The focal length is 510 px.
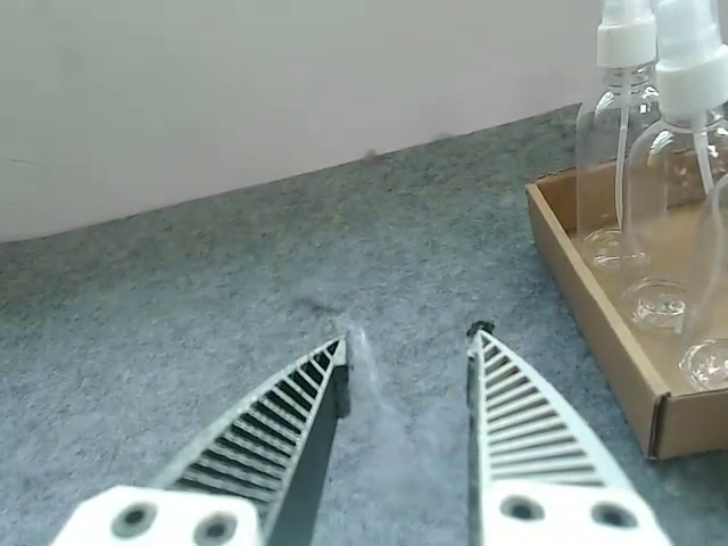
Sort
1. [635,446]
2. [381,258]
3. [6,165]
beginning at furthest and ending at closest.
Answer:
[6,165] > [381,258] > [635,446]

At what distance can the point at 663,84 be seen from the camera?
18.3 centimetres

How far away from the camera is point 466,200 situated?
36.8 cm

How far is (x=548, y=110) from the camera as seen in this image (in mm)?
435

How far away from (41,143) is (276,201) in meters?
0.219

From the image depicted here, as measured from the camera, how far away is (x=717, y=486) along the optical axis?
0.187 metres

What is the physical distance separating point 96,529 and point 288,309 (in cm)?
25.7

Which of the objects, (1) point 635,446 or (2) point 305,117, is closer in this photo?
(1) point 635,446

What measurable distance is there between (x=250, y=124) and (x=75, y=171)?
0.569 ft

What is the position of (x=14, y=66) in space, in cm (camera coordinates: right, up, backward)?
(-28.4, 16.7, -41.5)

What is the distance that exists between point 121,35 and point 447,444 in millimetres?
386

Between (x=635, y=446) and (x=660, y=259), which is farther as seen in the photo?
(x=660, y=259)

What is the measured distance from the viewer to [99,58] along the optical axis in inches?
16.22

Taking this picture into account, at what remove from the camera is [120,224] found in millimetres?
490

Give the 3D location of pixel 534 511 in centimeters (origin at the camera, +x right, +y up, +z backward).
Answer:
(2.5, -3.5, -7.6)

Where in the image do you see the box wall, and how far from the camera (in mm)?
[592,302], 220 mm

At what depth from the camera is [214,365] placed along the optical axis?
30.7 centimetres

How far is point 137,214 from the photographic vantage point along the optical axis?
49.5 centimetres
